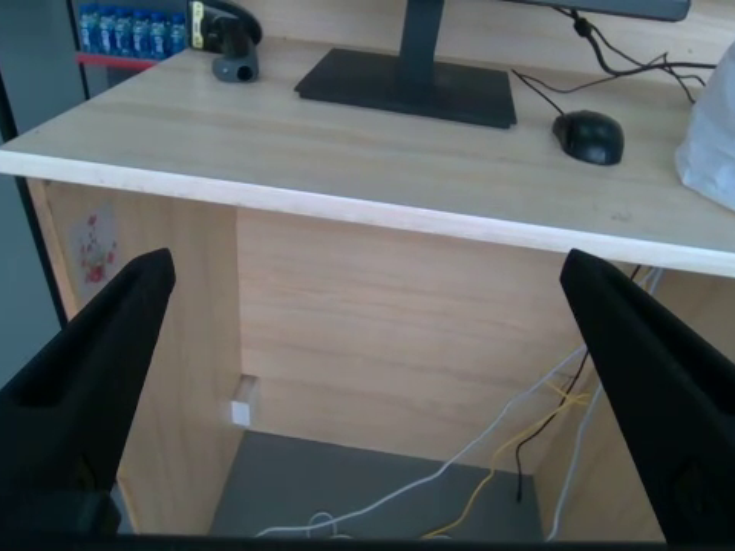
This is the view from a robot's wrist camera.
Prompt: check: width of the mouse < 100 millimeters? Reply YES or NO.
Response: YES

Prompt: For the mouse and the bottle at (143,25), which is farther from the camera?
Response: The bottle, by depth.

